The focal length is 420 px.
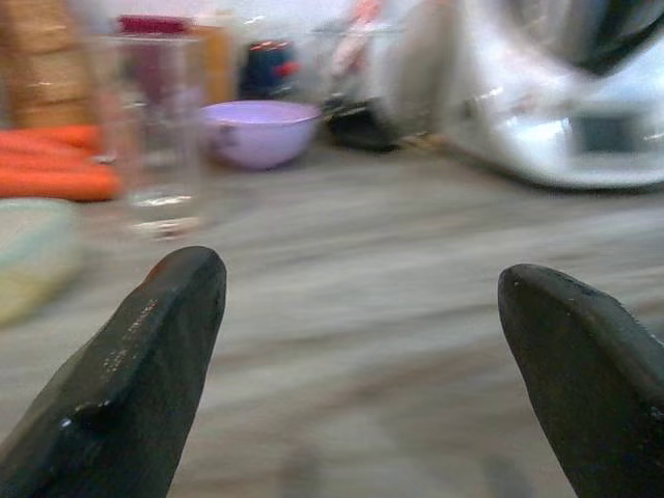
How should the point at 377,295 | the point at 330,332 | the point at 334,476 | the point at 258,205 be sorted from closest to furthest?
1. the point at 334,476
2. the point at 330,332
3. the point at 377,295
4. the point at 258,205

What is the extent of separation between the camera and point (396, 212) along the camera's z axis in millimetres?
369

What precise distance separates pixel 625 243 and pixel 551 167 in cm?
13.3

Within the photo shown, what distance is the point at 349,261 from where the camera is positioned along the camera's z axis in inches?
11.38

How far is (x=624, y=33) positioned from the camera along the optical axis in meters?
0.460

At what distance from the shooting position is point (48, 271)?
0.234 metres

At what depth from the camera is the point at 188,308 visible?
7.6cm

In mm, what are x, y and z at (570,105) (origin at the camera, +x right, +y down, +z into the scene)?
(250, -153, 451)

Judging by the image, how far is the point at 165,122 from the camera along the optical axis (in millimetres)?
297

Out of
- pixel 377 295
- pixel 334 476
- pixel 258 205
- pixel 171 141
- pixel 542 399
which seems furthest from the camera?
pixel 258 205

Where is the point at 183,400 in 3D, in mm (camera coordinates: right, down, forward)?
(-28, 27, 75)

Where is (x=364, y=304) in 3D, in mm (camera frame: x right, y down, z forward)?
(16, 33, 245)

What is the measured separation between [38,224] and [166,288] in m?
0.212

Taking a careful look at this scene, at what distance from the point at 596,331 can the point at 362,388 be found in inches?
5.22

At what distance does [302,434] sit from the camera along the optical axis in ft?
0.546

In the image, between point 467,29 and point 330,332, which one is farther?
point 467,29

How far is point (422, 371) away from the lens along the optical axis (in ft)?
0.649

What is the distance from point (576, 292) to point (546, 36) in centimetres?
49.7

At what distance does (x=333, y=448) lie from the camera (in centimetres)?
16.2

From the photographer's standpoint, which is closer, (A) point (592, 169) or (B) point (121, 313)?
(B) point (121, 313)

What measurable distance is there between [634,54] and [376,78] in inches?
11.85

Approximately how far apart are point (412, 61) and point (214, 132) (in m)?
0.295

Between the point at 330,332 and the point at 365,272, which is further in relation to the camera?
the point at 365,272
